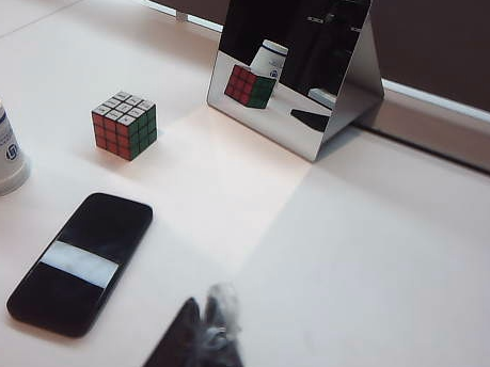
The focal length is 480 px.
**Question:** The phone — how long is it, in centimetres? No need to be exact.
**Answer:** 16 centimeters

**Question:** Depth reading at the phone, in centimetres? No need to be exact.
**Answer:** 49 centimeters

